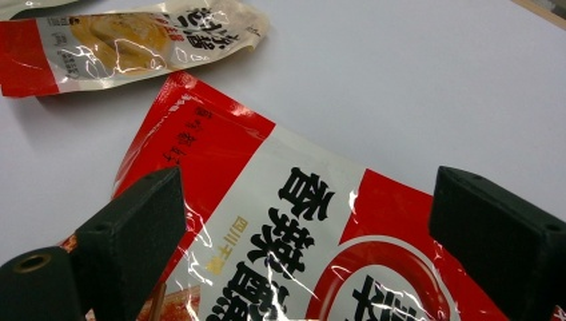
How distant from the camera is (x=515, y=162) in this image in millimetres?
189

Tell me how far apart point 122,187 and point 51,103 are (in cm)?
10.3

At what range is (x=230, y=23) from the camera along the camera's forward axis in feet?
0.696

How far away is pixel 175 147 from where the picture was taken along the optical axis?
13.3 centimetres

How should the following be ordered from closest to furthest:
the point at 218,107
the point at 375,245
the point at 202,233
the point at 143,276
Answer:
1. the point at 143,276
2. the point at 202,233
3. the point at 375,245
4. the point at 218,107

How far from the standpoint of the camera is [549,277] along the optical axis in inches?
2.35

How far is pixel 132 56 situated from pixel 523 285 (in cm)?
18.7

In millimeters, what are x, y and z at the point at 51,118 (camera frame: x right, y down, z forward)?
(-126, -23, 157)

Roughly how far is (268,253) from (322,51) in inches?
6.31

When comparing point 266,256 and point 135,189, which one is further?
point 266,256

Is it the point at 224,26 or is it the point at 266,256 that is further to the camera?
the point at 224,26

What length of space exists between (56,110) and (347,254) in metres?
0.174

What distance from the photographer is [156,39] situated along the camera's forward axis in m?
0.170

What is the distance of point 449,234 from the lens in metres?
0.086

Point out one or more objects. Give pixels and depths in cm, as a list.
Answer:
- orange pouch (132, 39): 16.5 cm
- red pouch (301, 221): 13.9 cm

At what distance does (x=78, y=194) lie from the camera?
0.137 meters

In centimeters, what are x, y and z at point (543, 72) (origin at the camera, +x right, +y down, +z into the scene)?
(22.7, -7.6, 25.0)

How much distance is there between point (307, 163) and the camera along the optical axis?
0.157m
